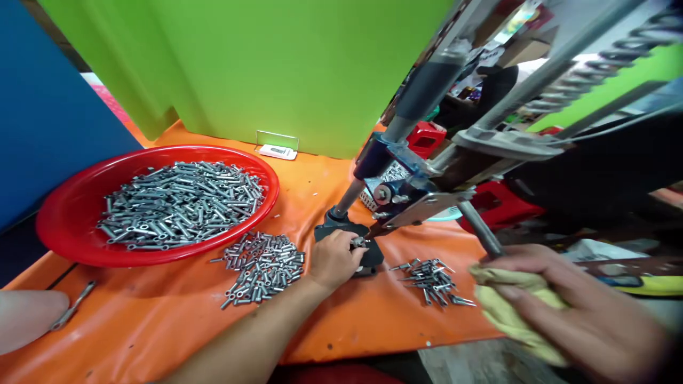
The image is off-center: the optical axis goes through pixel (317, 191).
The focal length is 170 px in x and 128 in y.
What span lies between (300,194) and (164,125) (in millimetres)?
563

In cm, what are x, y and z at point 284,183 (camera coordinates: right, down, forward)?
(-9.8, -3.1, 49.5)

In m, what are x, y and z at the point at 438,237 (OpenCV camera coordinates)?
(0.319, 0.165, 0.436)

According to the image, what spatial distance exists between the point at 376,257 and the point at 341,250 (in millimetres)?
115

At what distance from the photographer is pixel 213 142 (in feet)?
1.922

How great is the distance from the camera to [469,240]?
0.445 m

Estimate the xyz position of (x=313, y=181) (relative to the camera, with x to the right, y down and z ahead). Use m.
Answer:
(-0.012, -0.041, 0.529)

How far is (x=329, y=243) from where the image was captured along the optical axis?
0.286 m

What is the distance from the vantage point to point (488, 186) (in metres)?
1.176

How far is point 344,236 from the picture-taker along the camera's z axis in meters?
0.296

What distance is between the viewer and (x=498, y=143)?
9.6 cm

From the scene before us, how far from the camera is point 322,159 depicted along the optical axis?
627 mm

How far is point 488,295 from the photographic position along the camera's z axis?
163mm

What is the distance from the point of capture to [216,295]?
0.276m
